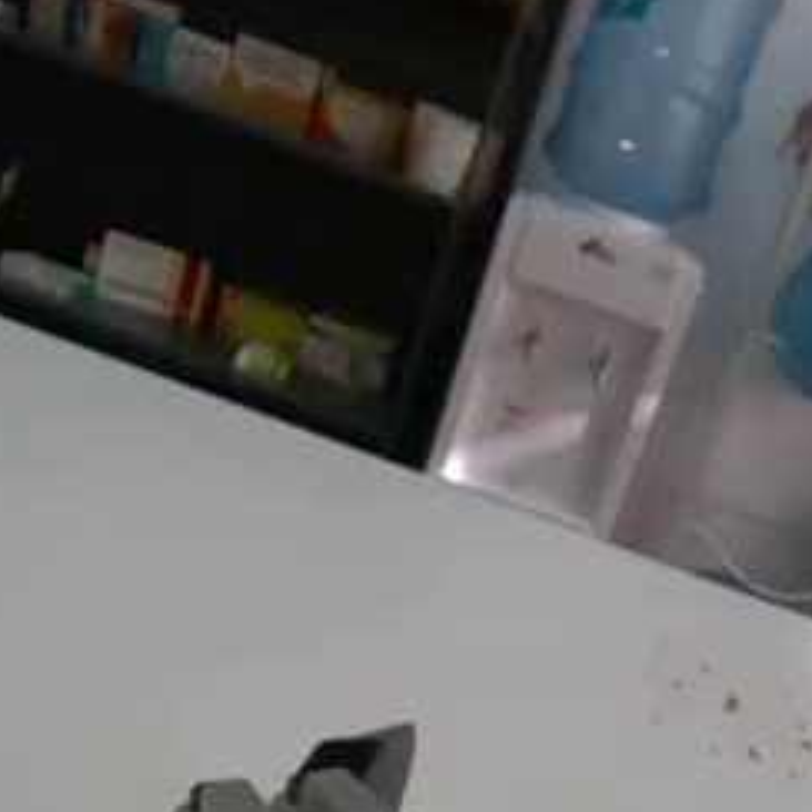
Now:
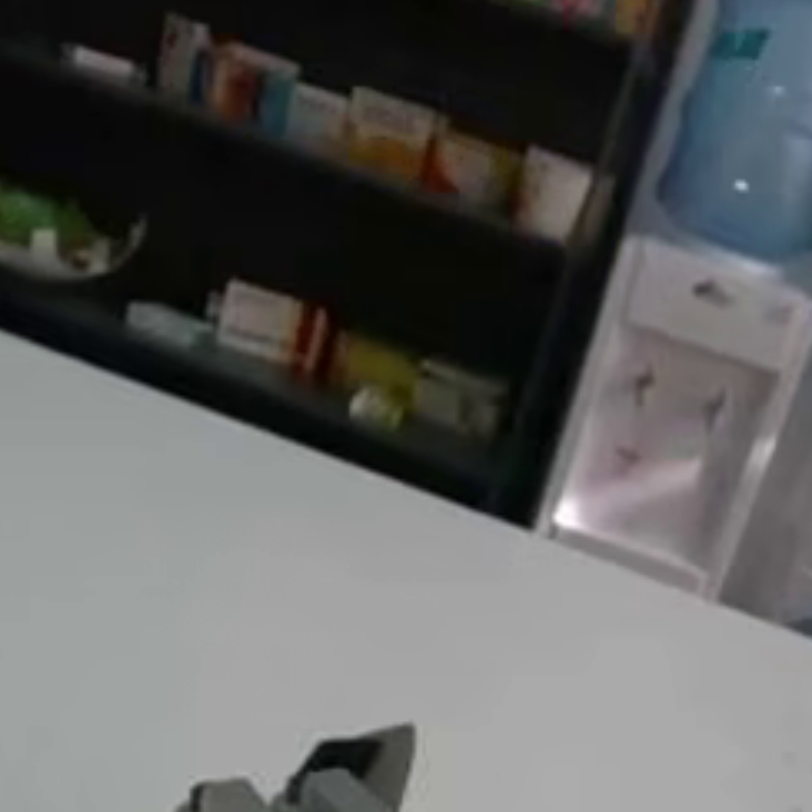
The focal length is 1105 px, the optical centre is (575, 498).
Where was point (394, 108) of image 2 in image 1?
[279, 58]
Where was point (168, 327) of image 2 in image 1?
[43, 278]
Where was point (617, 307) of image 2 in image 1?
[504, 264]
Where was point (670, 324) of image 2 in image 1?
[557, 281]
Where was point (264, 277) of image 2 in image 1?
[144, 228]
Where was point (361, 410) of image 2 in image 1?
[245, 365]
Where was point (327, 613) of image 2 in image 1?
[213, 541]
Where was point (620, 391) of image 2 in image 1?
[508, 347]
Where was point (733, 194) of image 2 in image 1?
[620, 154]
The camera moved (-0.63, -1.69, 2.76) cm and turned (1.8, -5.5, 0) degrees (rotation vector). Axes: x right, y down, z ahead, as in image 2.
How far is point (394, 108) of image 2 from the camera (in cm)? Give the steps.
Match in image 1: (279, 58)
Lens distortion: small
Corrected for the turn = (279, 58) rotated by (-1.8, 5.5, 0) degrees = (393, 106)
Disparity in y = 106 − 108 = -2 px, too small to triangulate
Depth by eye ≈ 178.2 cm
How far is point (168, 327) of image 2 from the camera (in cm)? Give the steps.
Match in image 1: (43, 278)
Lens distortion: small
Corrected for the turn = (43, 278) rotated by (-1.8, 5.5, 0) degrees = (171, 322)
Disparity in y = 322 − 327 = -5 px, too small to triangulate
Depth by eye ≈ 185.3 cm
